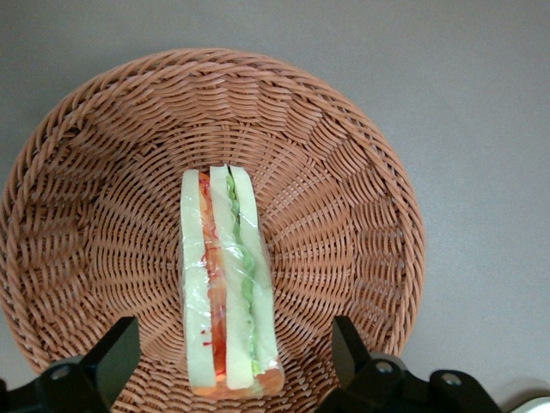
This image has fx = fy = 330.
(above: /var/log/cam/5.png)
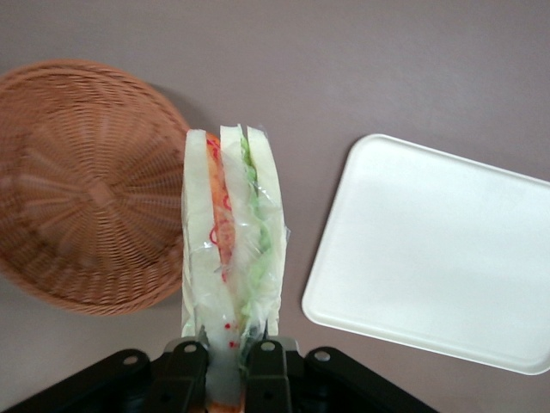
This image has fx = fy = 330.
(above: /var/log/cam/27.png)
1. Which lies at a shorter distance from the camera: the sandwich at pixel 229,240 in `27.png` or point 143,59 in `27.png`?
the sandwich at pixel 229,240 in `27.png`
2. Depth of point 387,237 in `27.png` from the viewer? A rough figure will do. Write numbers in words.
forty-four centimetres
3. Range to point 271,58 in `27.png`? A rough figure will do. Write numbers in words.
thirty-nine centimetres
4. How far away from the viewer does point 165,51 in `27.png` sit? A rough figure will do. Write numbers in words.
thirty-nine centimetres
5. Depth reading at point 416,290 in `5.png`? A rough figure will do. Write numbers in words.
twenty-three centimetres
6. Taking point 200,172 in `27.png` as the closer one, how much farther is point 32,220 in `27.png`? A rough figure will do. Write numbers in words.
twenty-five centimetres
